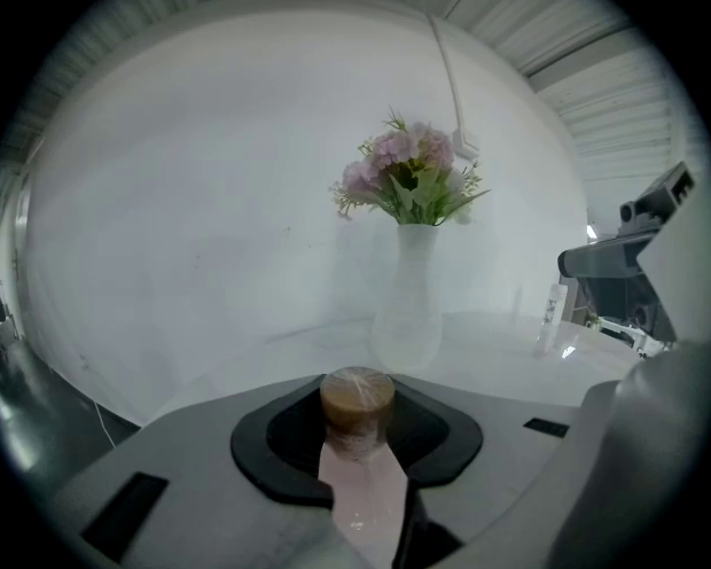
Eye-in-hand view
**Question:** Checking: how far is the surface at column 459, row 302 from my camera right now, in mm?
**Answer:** 546 millimetres.

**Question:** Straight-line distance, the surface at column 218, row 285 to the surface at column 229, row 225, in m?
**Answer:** 0.161 metres.

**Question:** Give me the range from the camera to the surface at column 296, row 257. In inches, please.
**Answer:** 16.7 inches.

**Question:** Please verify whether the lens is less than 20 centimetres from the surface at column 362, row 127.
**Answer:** No.

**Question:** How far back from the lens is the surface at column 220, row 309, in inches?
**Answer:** 15.9 inches.

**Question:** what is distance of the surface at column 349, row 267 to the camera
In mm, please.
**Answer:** 452 millimetres.

